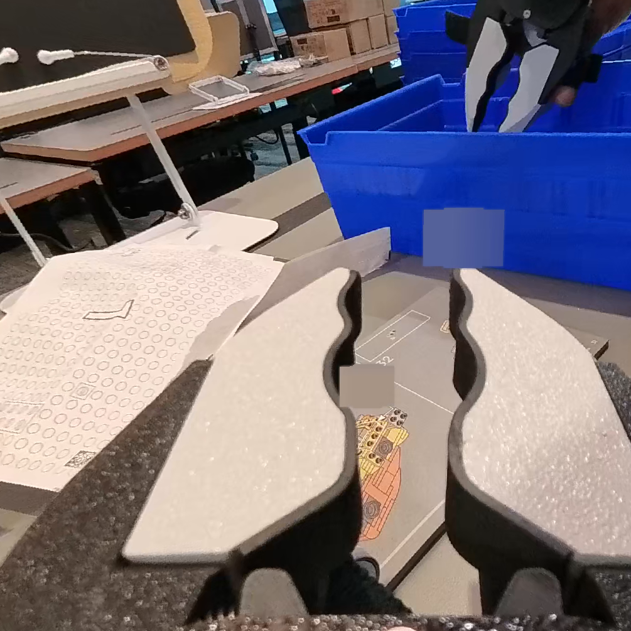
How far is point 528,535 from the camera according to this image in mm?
61

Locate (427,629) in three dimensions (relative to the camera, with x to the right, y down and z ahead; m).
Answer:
(0.012, 0.032, 0.050)

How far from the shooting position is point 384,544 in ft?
0.652

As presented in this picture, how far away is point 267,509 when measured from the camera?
0.070m

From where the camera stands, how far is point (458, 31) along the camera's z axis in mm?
450

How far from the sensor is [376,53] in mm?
2453

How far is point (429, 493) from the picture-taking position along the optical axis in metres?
0.211

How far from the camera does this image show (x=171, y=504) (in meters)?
0.073

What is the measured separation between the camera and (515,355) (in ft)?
0.295

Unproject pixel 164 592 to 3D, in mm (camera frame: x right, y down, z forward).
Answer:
(-16, 32, 63)

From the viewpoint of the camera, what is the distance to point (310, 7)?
262.8 cm
